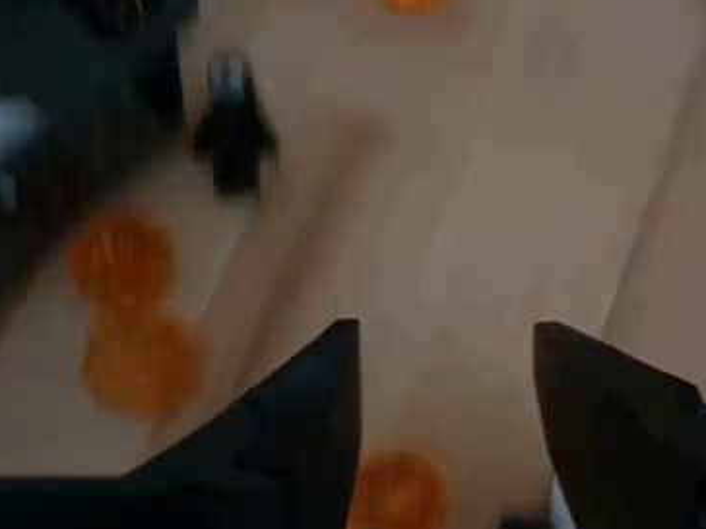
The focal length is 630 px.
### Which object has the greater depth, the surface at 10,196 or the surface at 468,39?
surface at 468,39

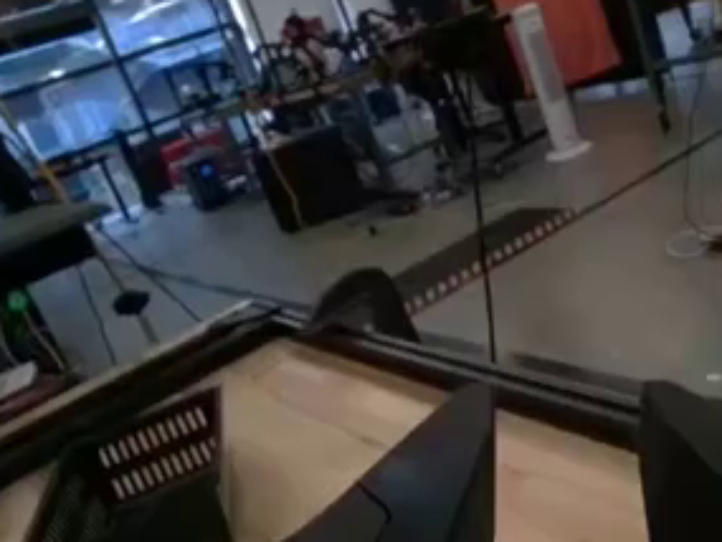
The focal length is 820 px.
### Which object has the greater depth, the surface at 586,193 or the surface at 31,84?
surface at 31,84

